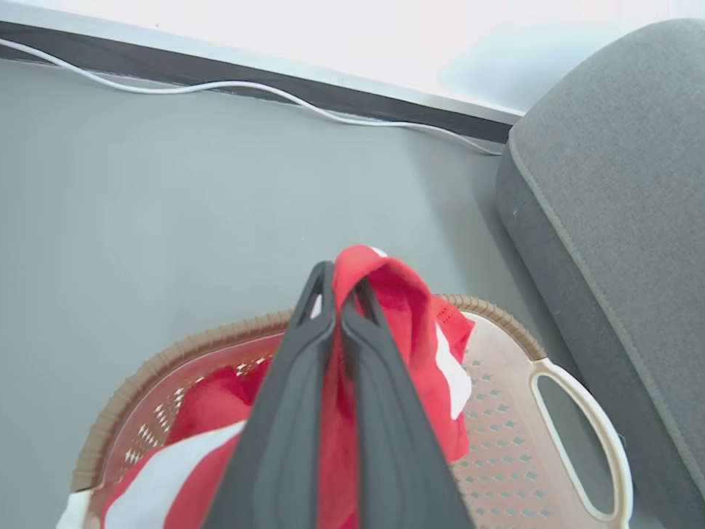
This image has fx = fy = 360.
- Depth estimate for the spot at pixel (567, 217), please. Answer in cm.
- From the viewpoint of this photo, the spot at pixel (567, 217) is 39.4 centimetres away.
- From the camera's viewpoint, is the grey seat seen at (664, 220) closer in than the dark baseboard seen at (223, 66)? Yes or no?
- Yes
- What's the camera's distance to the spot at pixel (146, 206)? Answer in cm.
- Seen from the camera, the spot at pixel (146, 206) lies at a depth of 29.4 centimetres.
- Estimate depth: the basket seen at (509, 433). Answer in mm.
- Relative to the camera, the basket seen at (509, 433) sits at a depth of 268 millimetres.
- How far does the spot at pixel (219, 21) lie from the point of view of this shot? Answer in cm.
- The z-distance from the camera to the spot at pixel (219, 21) is 35.7 centimetres.
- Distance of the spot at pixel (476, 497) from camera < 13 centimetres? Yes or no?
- No
